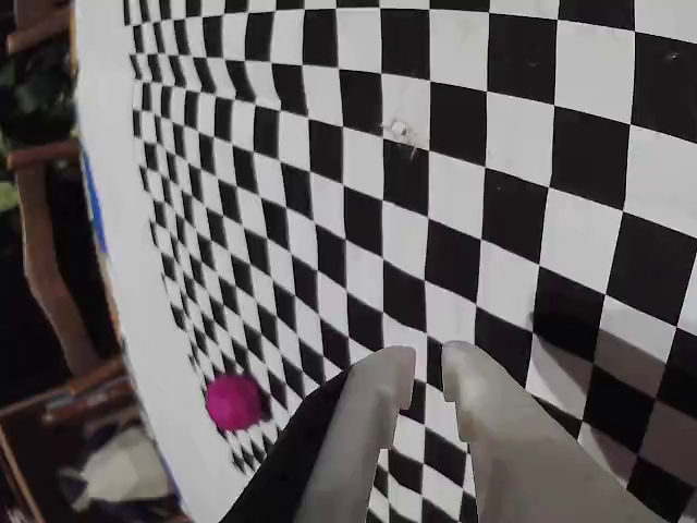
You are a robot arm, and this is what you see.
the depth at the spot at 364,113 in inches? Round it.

7

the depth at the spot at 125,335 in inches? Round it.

23

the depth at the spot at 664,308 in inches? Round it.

5

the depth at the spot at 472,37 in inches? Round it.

5

